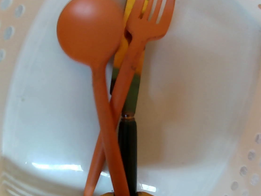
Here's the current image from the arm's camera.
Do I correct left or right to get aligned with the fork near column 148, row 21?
right
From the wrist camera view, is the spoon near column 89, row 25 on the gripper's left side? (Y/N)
Y
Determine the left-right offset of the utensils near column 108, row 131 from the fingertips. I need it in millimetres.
left: 9 mm
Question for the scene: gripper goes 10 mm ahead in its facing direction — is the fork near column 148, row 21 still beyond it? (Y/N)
Y
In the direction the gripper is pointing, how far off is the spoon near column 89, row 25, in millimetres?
around 25 mm
